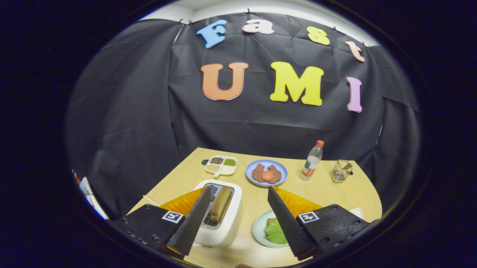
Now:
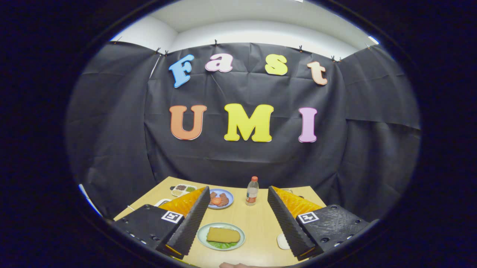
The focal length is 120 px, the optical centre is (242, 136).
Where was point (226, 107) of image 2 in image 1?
[272, 65]
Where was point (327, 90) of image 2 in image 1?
[366, 67]
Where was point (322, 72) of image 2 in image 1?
[359, 51]
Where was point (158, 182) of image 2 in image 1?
[184, 156]
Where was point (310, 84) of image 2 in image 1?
[351, 58]
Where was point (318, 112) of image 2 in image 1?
[362, 84]
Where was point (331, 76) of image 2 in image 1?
[366, 57]
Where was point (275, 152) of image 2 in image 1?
[325, 118]
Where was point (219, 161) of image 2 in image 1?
[263, 127]
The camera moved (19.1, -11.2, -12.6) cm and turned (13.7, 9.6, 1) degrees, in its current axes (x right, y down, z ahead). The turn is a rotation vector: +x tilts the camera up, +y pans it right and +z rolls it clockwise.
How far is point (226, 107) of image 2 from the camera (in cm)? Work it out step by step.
In image 1: (272, 65)
Lens distortion: too large to triangulate
Depth ≈ 86.4 cm
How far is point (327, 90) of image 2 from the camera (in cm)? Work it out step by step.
In image 1: (366, 67)
Lens distortion: too large to triangulate
Depth ≈ 77.5 cm
